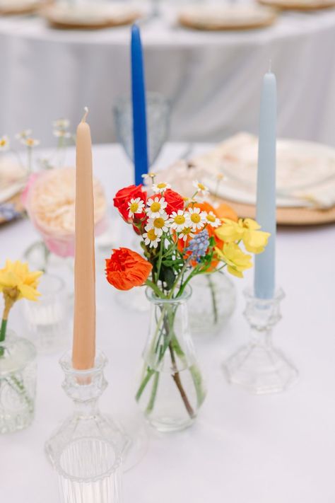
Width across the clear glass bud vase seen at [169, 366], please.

Around 5.3 cm.

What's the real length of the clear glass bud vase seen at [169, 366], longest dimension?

Around 12.8 cm.

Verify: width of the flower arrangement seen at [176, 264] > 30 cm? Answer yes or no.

No.

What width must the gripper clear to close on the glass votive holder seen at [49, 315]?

Around 5.2 cm.

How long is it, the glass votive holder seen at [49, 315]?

Around 9.2 cm.

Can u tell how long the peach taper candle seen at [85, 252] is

Around 22.0 cm.

